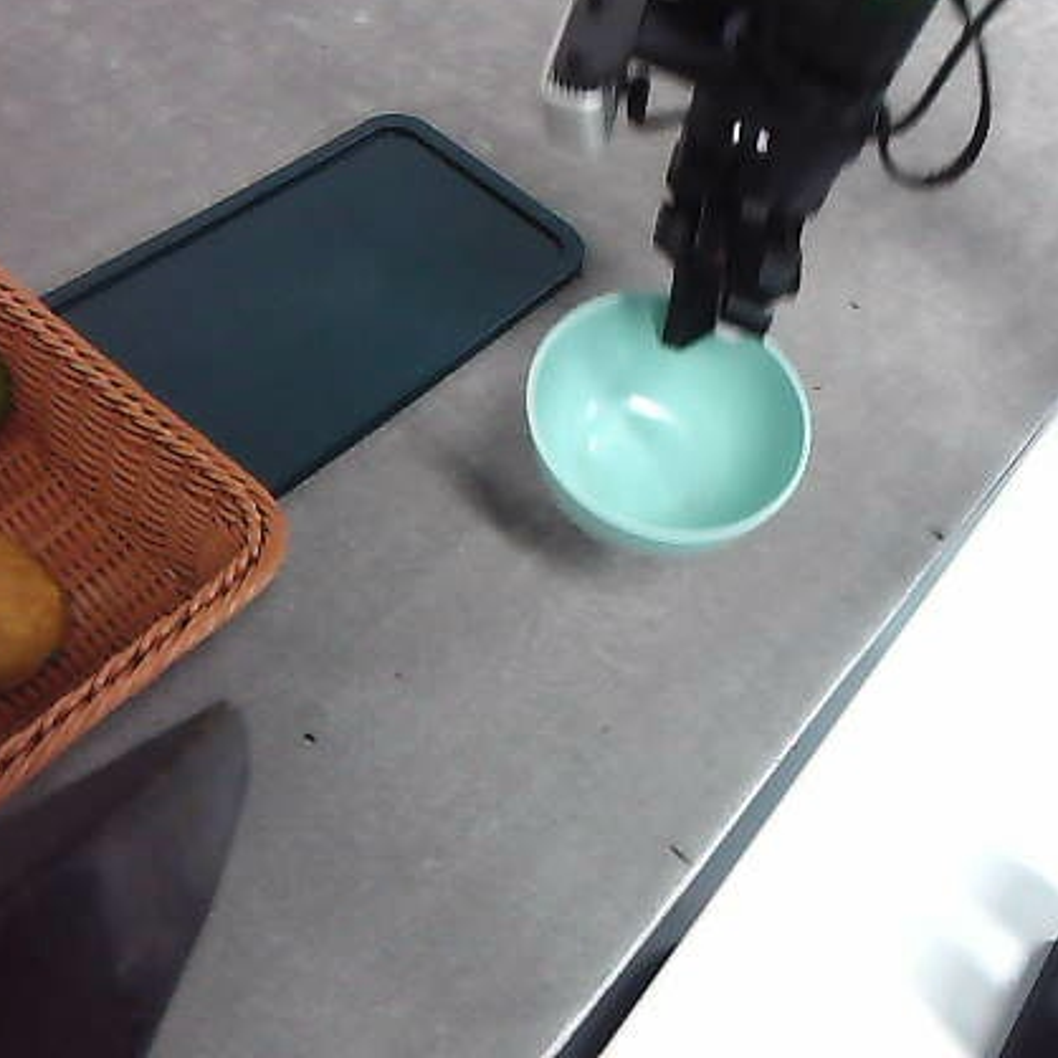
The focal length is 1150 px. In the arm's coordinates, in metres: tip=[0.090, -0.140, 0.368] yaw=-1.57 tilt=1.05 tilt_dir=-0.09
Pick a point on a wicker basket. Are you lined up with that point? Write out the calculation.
Wicker basket: pixel (160, 537)
Where the gripper would land, going straight down: below the picture
Offset right in the picture ≈ -0.176 m
Offset up in the picture ≈ 0.229 m
Picture right, in the arm's axes = (cos(yaw), sin(yaw)) = (cos(-1.57), sin(-1.57)) = (0.001, -1.000)
Picture up, in the arm's axes = (-sin(yaw), cos(yaw)) = (1.000, 0.001)
Move = offset right × picture right + offset up × picture up = -0.176 × (0.001, -1.000) + 0.229 × (1.000, 0.001) = (0.229, 0.176) m
New position = tip + move = (0.090, -0.140) + (0.229, 0.176) = (0.319, 0.036) m
Length of the move = √(0.229² + 0.176²) = 0.289 m
Lined up (within 0.02 m)? 0.289 ≥ 0.02, so no
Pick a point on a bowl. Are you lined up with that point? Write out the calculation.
Bowl: pixel (672, 449)
Where the gripper would land, going straight down: below the picture
Offset right in the picture ≈ 0.041 m
Offset up in the picture ≈ 0.293 m
Picture right, in the arm's axes = (cos(yaw), sin(yaw)) = (cos(-1.57), sin(-1.57)) = (0.001, -1.000)
Picture up, in the arm's axes = (-sin(yaw), cos(yaw)) = (1.000, 0.001)
Move = offset right × picture right + offset up × picture up = 0.041 × (0.001, -1.000) + 0.293 × (1.000, 0.001) = (0.293, -0.041) m
New position = tip + move = (0.090, -0.140) + (0.293, -0.041) = (0.383, -0.181) m
Length of the move = √(0.293² + (-0.041)²) = 0.296 m
Lined up (within 0.02 m)? 0.296 ≥ 0.02, so no
